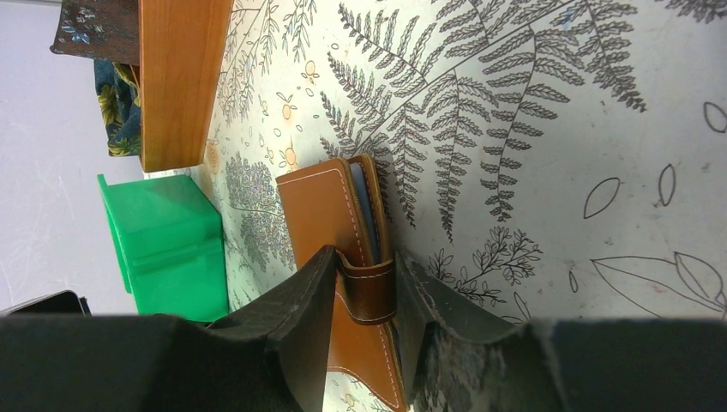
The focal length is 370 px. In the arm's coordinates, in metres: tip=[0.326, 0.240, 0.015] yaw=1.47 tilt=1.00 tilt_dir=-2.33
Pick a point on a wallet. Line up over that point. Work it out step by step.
Wallet: pixel (332, 202)
Going straight down, the gripper lands at: (365, 255)
Offset right in the image: about -0.013 m
Offset up in the image: about 0.021 m
Image right, in the arm's axes = (cos(yaw), sin(yaw)) = (cos(1.47), sin(1.47)) = (0.101, 0.995)
Image up, in the arm's axes = (-sin(yaw), cos(yaw)) = (-0.995, 0.101)
Move = offset right * image right + offset up * image up = -0.013 * (0.101, 0.995) + 0.021 * (-0.995, 0.101) = (-0.022, -0.011) m
Goal = tip + move = (0.326, 0.240) + (-0.022, -0.011) = (0.304, 0.229) m
Distance to move = sqrt((-0.022)^2 + (-0.011)^2) = 0.025 m
Lined up before the move (within 0.02 m)? 0.025 >= 0.02, so no
